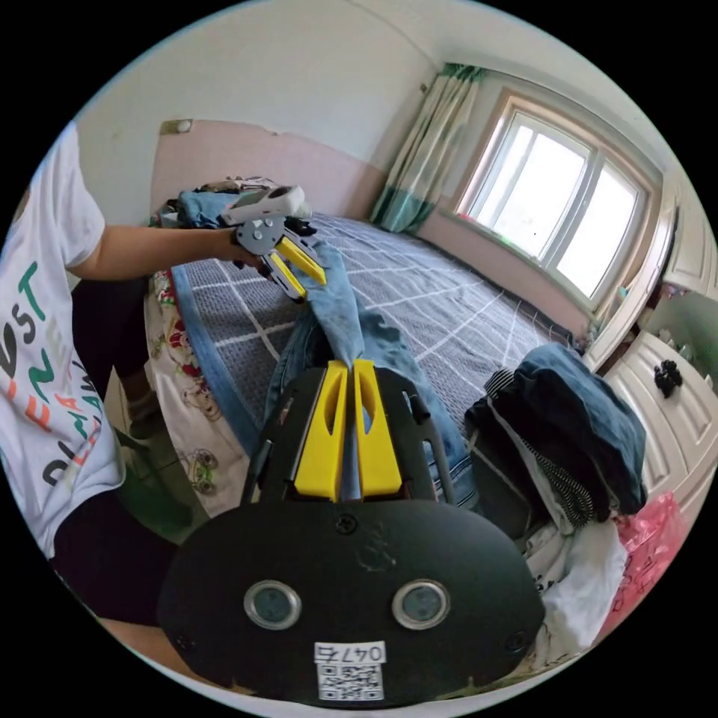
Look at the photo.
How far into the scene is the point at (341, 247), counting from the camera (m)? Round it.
0.84 m
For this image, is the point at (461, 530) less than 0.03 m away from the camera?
no
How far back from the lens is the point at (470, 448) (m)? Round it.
0.32 m
